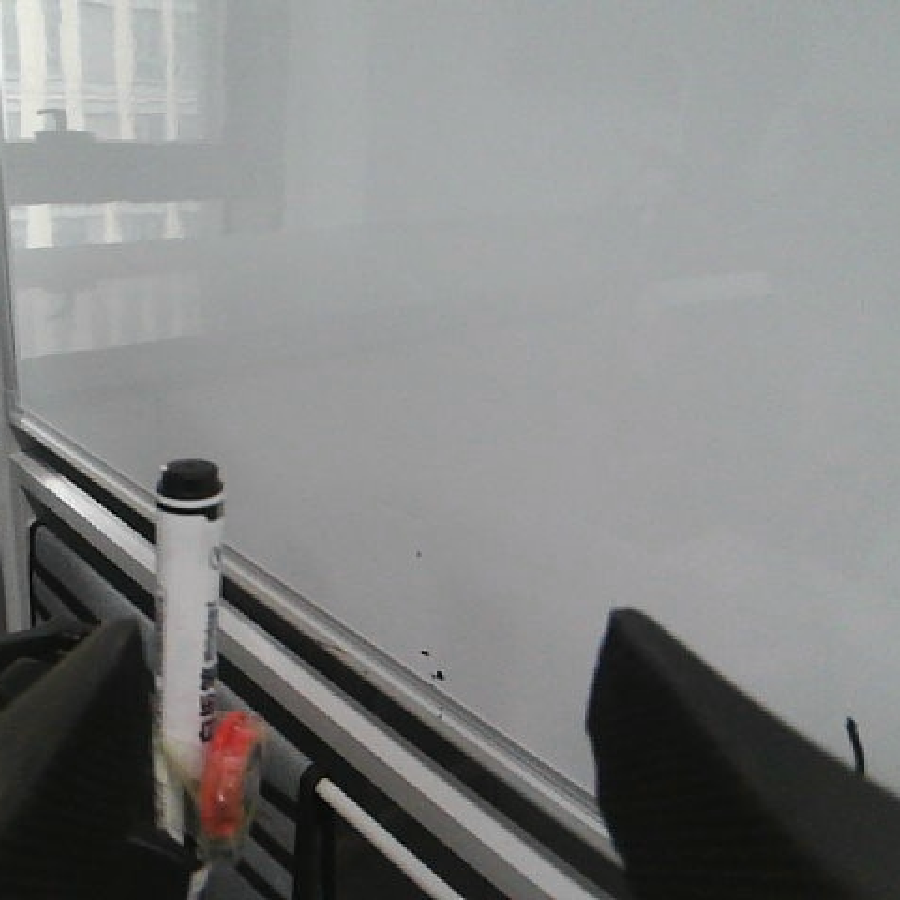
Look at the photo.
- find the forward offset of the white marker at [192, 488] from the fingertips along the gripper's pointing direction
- 6.7cm
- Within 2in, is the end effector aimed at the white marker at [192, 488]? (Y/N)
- Y
